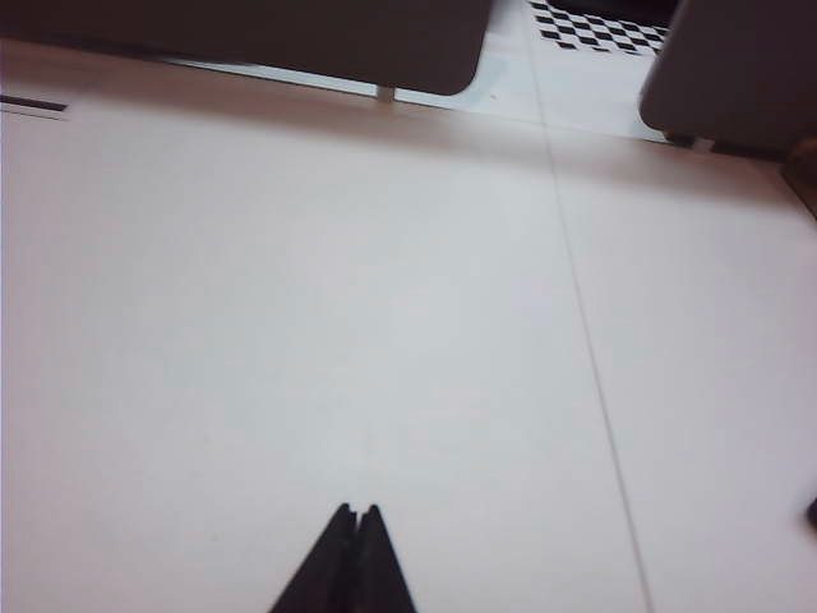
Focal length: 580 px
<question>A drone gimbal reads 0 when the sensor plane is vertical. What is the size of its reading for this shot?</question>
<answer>45 degrees</answer>
